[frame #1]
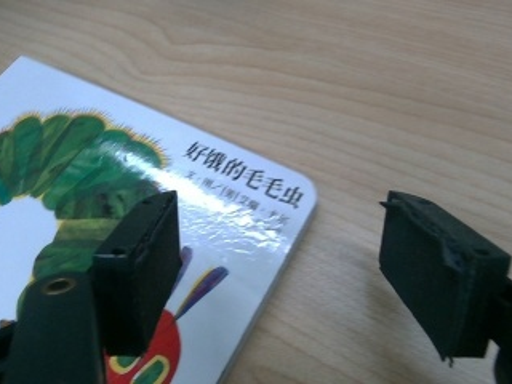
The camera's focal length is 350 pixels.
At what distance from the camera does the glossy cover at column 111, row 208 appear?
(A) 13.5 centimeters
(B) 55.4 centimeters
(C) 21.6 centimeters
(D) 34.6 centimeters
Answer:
(A) 13.5 centimeters
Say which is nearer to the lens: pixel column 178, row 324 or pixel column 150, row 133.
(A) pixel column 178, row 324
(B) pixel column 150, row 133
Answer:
(A) pixel column 178, row 324
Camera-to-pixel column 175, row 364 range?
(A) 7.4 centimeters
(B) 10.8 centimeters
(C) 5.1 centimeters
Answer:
(B) 10.8 centimeters
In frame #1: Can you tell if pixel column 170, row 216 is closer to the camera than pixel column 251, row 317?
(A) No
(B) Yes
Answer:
(B) Yes
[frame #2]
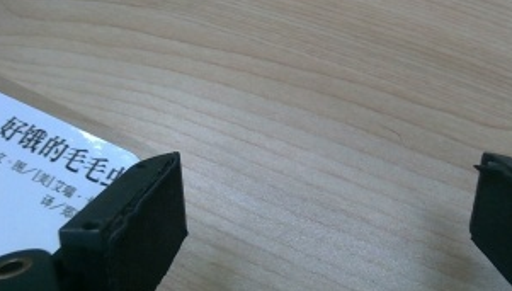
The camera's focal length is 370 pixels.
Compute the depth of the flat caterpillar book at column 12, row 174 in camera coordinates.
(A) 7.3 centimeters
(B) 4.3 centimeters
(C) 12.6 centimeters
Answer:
(C) 12.6 centimeters
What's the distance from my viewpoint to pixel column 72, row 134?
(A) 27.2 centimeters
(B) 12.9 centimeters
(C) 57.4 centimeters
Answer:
(B) 12.9 centimeters
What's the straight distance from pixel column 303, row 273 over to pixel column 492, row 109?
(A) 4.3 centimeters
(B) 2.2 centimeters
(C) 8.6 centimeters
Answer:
(C) 8.6 centimeters
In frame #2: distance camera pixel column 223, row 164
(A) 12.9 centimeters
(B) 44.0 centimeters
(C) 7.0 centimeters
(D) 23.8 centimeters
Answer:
(A) 12.9 centimeters
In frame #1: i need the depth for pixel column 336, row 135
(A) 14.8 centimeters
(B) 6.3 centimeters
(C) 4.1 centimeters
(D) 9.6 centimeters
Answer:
(A) 14.8 centimeters
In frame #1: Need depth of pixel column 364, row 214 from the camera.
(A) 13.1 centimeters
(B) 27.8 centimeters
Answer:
(A) 13.1 centimeters
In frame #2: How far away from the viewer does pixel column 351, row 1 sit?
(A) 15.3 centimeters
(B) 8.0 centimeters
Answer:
(A) 15.3 centimeters
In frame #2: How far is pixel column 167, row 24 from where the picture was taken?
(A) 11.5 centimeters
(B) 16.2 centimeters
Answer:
(B) 16.2 centimeters
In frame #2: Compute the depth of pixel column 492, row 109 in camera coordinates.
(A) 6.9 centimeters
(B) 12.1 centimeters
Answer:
(B) 12.1 centimeters
